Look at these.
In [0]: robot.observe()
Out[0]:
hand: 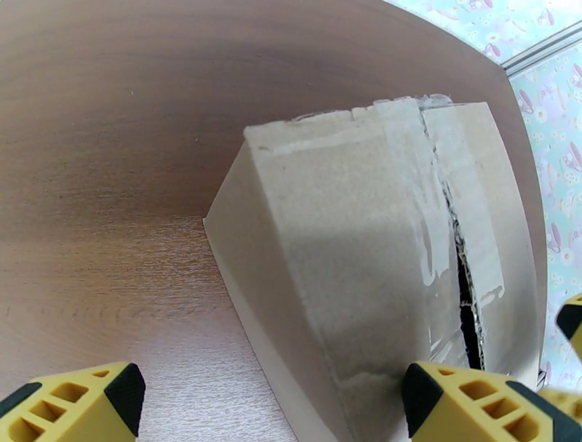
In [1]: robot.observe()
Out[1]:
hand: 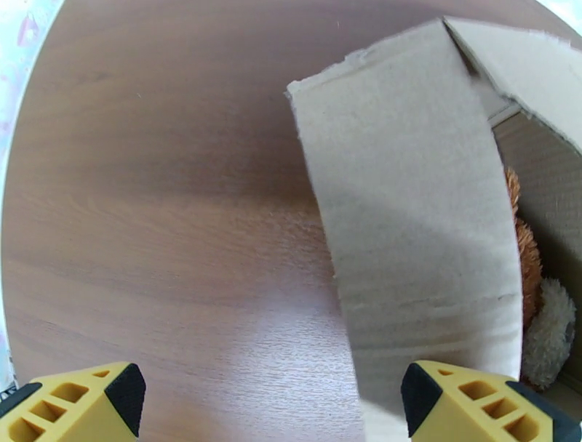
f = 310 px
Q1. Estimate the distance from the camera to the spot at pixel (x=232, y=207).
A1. 23.8 cm

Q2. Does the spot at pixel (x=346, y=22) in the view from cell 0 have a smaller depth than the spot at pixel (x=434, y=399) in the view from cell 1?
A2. no

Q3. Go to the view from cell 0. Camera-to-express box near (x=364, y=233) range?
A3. 8.6 cm

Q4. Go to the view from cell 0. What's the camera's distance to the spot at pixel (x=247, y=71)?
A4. 25.6 cm

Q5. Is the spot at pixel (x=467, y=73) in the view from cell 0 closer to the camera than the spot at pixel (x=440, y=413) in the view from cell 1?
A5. no

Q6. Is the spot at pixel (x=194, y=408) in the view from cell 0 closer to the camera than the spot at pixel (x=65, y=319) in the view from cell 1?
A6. yes

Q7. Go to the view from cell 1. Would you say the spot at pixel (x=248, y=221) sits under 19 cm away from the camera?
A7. no

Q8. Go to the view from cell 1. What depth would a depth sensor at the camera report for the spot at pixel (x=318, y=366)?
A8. 23.2 cm

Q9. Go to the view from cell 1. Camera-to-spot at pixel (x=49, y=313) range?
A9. 24.8 cm

